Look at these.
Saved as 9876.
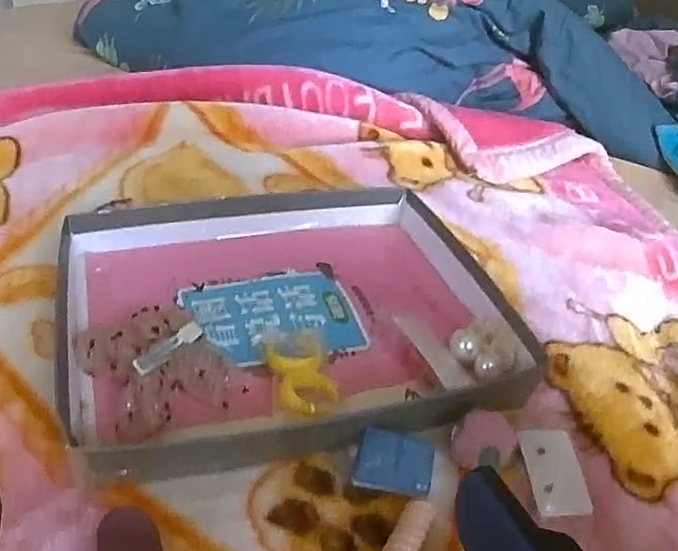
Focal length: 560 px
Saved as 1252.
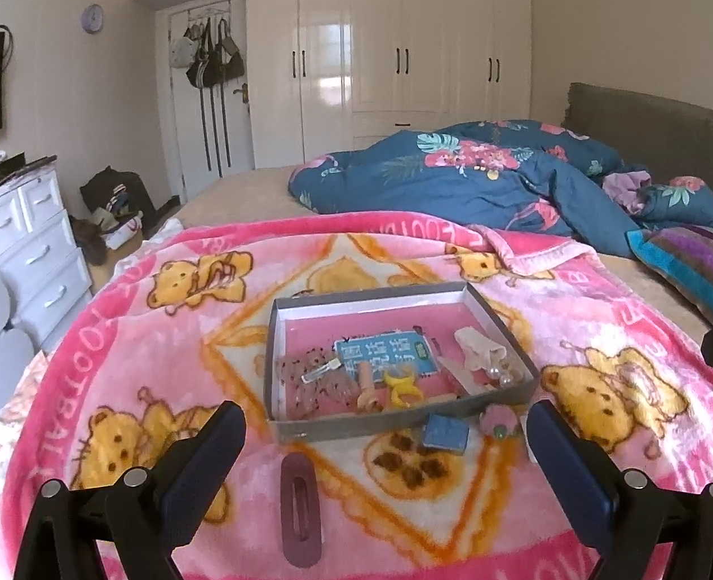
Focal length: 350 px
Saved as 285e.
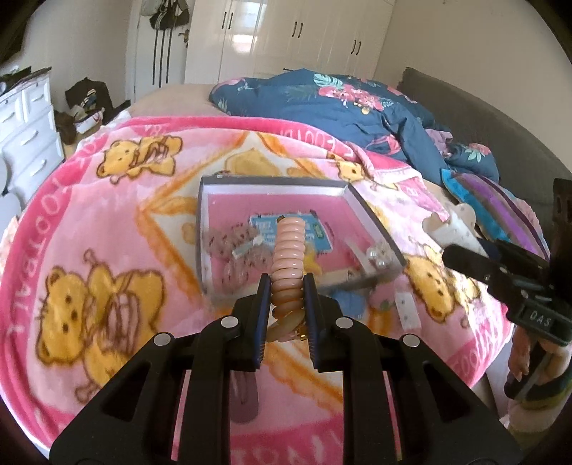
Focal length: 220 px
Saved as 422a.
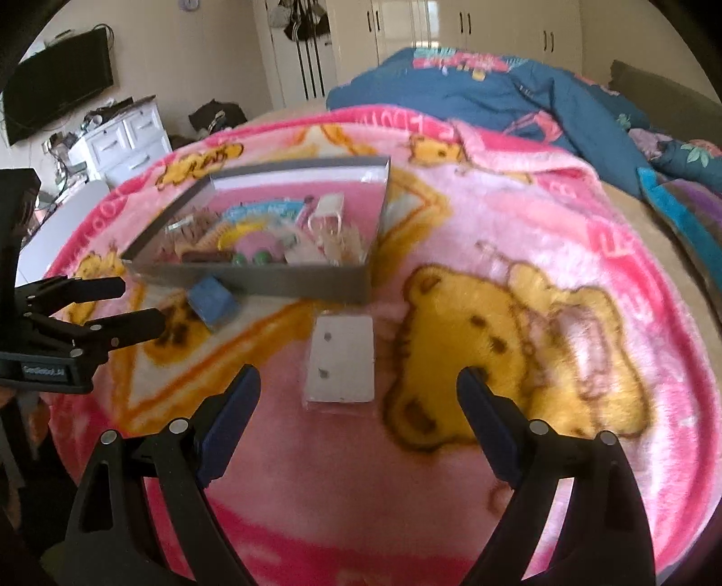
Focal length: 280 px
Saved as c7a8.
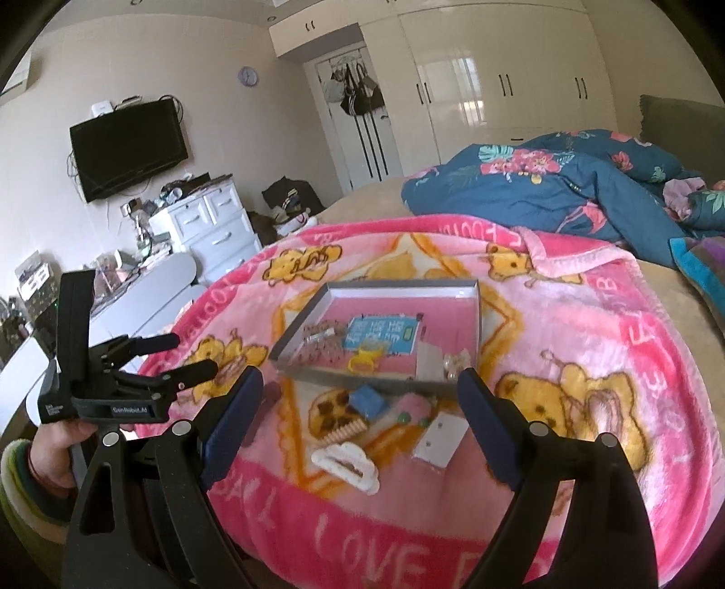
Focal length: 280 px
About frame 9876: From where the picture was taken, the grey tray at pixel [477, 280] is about 17.1 in away.
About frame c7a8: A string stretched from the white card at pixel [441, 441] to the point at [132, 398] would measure 11.1 in.
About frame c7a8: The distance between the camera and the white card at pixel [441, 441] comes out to 10.2 in.
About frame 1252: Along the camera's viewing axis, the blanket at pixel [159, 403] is 14.5 in out.
